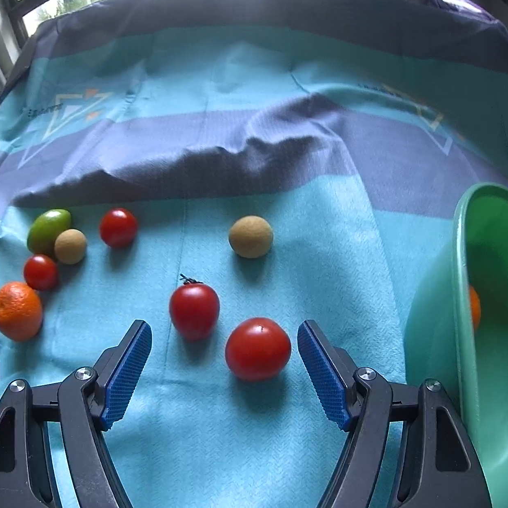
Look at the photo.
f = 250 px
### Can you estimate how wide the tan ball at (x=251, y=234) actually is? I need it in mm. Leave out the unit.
27

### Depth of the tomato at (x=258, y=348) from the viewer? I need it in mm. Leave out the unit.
107

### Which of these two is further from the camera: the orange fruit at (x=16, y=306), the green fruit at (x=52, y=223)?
green fruit

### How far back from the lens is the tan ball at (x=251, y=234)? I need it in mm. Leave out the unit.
146

